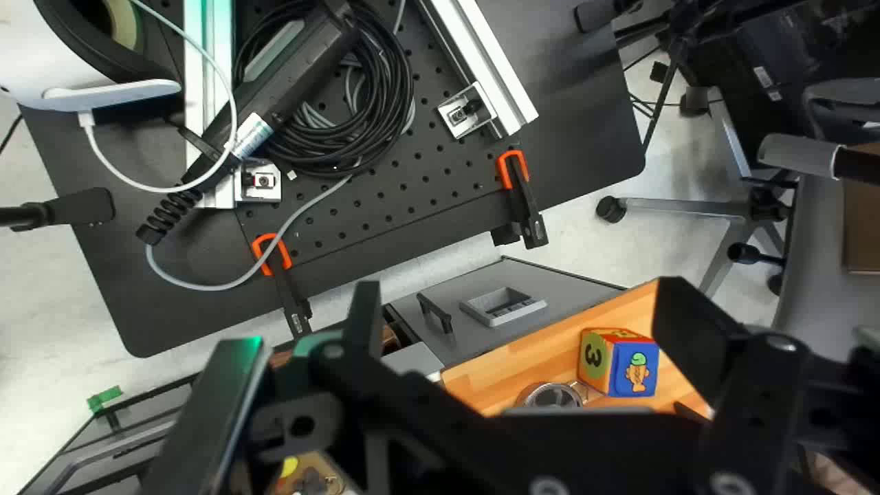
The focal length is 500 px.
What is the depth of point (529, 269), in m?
1.098
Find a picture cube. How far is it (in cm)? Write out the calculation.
Position in the image: (618, 361)
Edges: (578, 361), (658, 365)
Apparent size = √((658 - 578)² + (365 - 361)²) = 80 px
Real size ≈ 10.5 cm
Distance from the camera = focal length × real size / apparent size = 500 × 10.5 / 80 = 65.6 cm
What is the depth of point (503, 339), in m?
0.743
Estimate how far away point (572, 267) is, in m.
1.370
